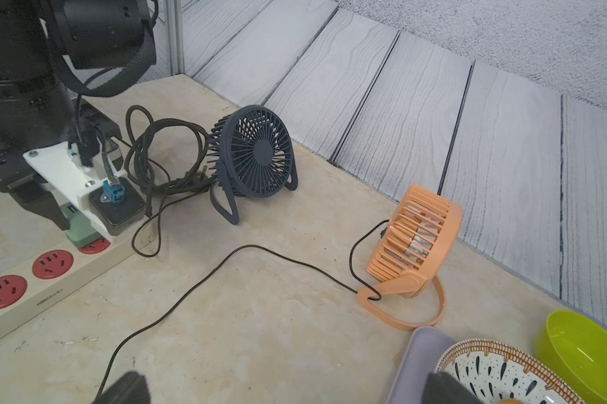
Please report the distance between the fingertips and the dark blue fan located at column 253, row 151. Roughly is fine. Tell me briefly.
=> 353mm away.
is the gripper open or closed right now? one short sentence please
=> the gripper is open, with its two dark fingertips far apart.
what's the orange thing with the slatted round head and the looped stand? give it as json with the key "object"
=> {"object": "fan"}
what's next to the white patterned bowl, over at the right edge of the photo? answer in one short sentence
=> a lime green bowl is next to it.
